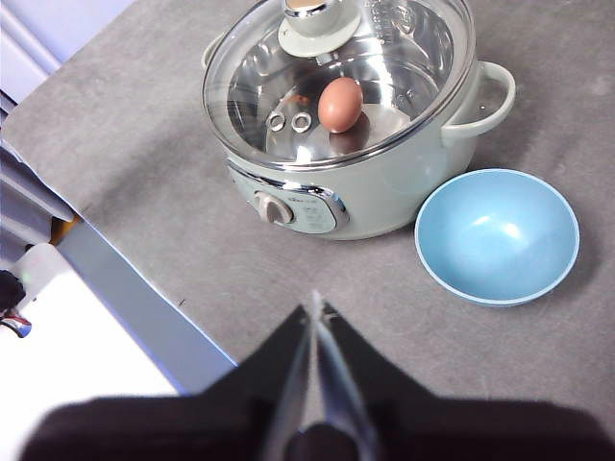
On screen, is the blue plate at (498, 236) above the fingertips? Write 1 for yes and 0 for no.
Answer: 1.
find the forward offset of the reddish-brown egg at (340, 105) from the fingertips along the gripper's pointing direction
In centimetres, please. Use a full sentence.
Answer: The fingertips would come level with the reddish-brown egg at (340, 105) after a forward move of 31.5 centimeters.
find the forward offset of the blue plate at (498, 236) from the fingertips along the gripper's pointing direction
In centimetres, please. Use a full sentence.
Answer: The fingertips would come level with the blue plate at (498, 236) after a forward move of 24.0 centimeters.
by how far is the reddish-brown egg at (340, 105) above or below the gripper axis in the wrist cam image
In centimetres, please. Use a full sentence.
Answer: Seen from the wrist camera, the reddish-brown egg at (340, 105) sits off the gripper axis vertically, at 3.3 centimeters up.
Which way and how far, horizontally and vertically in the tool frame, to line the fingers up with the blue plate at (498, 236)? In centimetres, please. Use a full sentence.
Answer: The in-plane displacement from the gripper axis to the blue plate at (498, 236) amounts to 16.3 centimeters right and 7.3 centimeters down.
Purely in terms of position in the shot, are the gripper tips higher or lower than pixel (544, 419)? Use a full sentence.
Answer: The gripper tips are higher in the shot.
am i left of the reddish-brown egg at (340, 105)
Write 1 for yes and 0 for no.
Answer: 1
